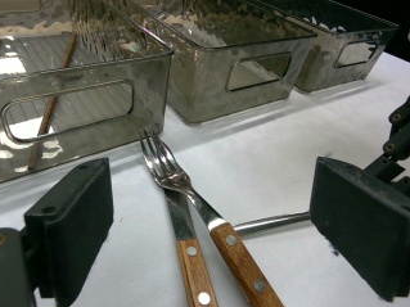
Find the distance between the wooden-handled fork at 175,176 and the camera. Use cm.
About 21.0 cm.
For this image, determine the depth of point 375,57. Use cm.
About 40.3 cm.
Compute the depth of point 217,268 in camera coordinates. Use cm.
About 16.7 cm.
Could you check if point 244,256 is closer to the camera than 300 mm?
Yes.
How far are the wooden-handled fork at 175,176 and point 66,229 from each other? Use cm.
About 14.7 cm.
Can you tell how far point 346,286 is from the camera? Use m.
About 0.174 m.
